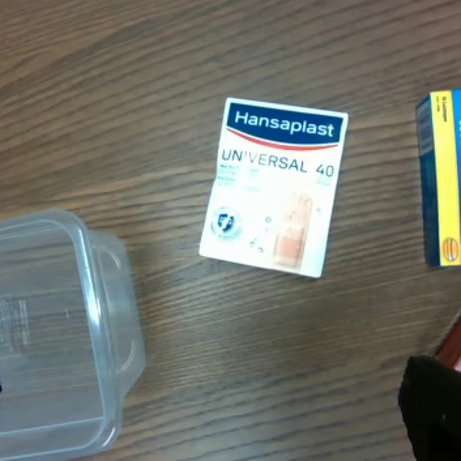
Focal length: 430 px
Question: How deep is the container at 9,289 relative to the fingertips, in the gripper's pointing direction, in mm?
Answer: It's 212 mm.

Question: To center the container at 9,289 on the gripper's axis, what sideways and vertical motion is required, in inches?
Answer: Go 5.8 in left and 4.5 in down.

